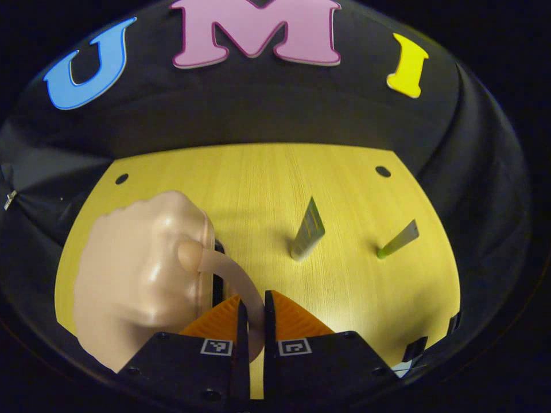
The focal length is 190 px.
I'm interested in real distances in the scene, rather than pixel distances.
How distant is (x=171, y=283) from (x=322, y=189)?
1.212 ft

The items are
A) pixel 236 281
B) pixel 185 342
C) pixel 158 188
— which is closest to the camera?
pixel 185 342

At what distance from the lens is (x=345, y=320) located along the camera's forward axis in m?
0.23

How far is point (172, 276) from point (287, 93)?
1.531 ft

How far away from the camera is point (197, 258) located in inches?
4.76

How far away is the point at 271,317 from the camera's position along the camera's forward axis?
0.10m

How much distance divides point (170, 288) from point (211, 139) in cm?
50.2

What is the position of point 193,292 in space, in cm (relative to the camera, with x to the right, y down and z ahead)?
(-6.3, 7.8, 12.1)

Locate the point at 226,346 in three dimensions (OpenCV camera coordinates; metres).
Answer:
(-0.020, 0.072, 0.058)

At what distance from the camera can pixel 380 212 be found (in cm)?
37.5

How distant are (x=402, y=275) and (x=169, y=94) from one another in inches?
27.38

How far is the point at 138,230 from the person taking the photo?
122 millimetres

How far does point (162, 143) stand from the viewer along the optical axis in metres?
0.47

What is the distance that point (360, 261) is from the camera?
0.31 metres

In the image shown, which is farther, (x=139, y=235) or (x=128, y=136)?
(x=128, y=136)

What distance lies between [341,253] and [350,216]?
0.09 metres

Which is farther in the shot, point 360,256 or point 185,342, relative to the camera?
point 360,256

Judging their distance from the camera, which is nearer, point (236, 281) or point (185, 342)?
point (185, 342)

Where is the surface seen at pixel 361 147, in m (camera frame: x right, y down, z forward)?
(0.294, -0.225, 0.540)

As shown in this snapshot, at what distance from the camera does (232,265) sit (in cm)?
12.2

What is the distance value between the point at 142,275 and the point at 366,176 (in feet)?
1.69

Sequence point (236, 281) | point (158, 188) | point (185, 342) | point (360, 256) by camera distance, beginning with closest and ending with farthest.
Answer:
1. point (185, 342)
2. point (236, 281)
3. point (360, 256)
4. point (158, 188)

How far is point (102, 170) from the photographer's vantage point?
0.49m
